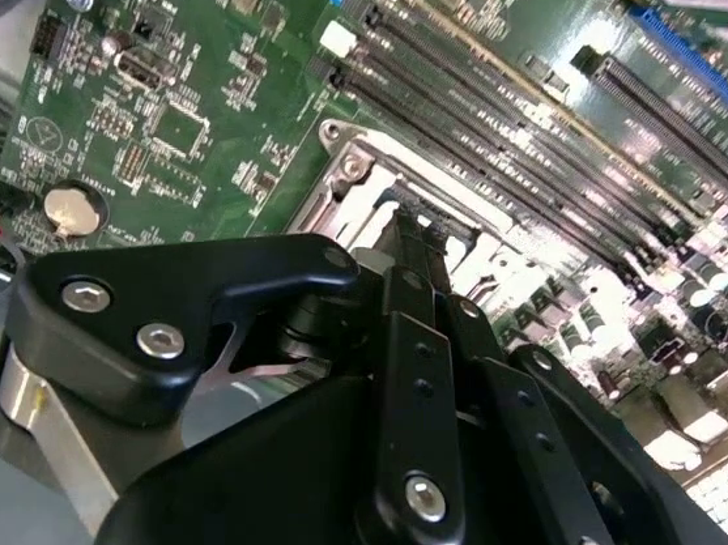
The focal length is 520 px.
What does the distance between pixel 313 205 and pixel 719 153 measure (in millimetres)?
141

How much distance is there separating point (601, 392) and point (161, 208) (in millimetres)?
212

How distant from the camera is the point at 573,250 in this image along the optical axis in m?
0.205

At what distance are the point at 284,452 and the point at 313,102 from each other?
0.137m

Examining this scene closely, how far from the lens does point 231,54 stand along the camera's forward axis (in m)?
0.170

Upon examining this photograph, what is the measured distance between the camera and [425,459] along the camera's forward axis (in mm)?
68

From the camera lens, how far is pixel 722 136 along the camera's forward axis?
181mm

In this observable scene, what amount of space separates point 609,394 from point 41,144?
0.827 ft

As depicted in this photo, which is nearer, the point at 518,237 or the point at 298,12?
the point at 298,12

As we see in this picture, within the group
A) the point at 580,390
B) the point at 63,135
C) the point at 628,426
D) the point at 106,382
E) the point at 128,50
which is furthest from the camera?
the point at 628,426

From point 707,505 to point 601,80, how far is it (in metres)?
0.181

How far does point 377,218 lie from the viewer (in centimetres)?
19.1

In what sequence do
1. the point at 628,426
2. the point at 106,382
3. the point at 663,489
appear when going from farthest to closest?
1. the point at 628,426
2. the point at 663,489
3. the point at 106,382

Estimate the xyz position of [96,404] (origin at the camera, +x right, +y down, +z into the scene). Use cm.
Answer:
(-3.6, 1.8, 7.0)

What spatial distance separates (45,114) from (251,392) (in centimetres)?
13.7

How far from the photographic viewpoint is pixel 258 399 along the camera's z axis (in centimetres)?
23.5

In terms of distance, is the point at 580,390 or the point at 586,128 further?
the point at 586,128

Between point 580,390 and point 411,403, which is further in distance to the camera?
point 580,390

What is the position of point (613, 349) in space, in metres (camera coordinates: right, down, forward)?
(0.113, 0.035, 0.231)

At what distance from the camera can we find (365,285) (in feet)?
0.390

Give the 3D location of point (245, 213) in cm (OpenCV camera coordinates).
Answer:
(-4.5, -2.2, 19.9)

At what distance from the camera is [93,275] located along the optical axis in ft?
0.254

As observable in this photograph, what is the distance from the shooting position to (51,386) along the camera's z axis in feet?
0.232
